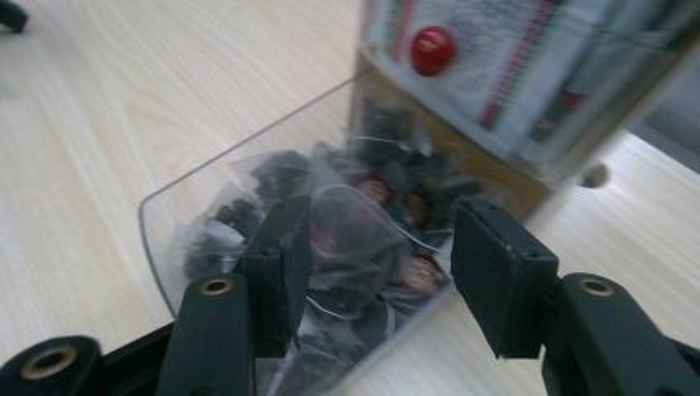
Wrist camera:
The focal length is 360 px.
What's the z-distance of the point at (75, 233) from the camera?
Answer: 22 cm.
Find which of the point at (42, 216) and the point at (535, 169) lies farther from the camera.
Answer: The point at (42, 216).
From where the camera is, is the point at (537, 228) the more distant one compared to the point at (577, 76)?
Answer: Yep.
Looking at this photo, what's the depth of the point at (657, 279)?
Answer: 24 cm.
I'd like the distance from the camera to the point at (656, 233).
Answer: 27 cm.
From the point at (656, 233), how far is the point at (75, 233)?
Answer: 40 cm.
In three-dimensional space, how far apart are the point at (42, 216) and the point at (577, 76)?
Answer: 30 cm.
how far the point at (535, 169) from the point at (657, 279)
Answer: 18 cm.
